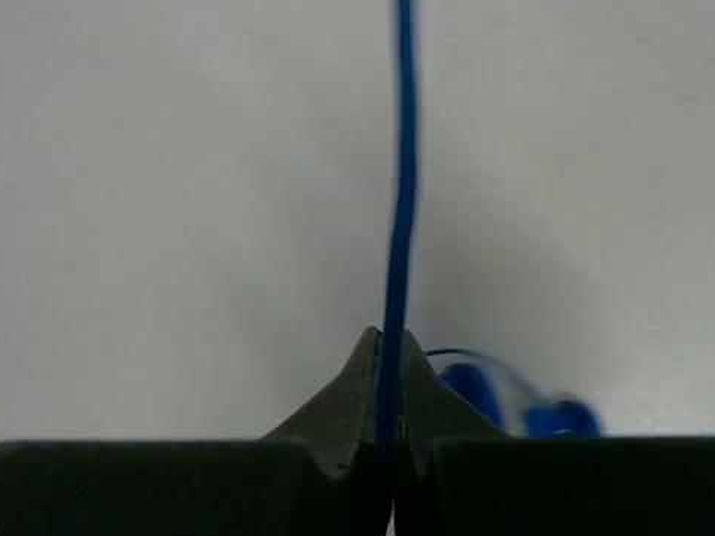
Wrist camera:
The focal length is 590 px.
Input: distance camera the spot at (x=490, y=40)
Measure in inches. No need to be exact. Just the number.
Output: 8
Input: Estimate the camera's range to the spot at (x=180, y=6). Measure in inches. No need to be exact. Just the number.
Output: 9
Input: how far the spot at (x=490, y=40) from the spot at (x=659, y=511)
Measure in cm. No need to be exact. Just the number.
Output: 19
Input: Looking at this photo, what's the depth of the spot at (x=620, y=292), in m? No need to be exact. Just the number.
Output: 0.17
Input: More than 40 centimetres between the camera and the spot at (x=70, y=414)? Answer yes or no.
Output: no
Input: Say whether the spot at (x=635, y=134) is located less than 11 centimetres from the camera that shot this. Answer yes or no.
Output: no
